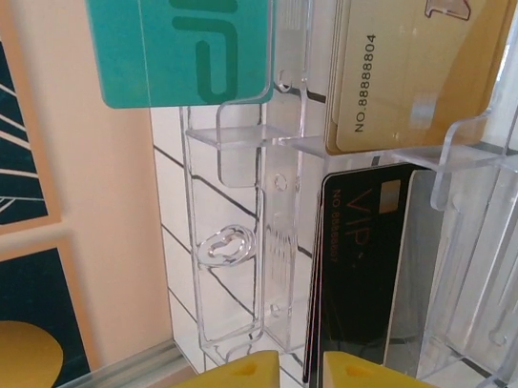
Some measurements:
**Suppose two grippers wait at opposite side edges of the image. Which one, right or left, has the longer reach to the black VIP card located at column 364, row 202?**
Left

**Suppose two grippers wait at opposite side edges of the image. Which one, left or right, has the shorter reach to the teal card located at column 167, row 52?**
Left

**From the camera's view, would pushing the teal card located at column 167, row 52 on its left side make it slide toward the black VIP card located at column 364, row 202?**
Yes

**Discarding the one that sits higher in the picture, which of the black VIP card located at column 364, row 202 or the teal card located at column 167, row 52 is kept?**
The black VIP card

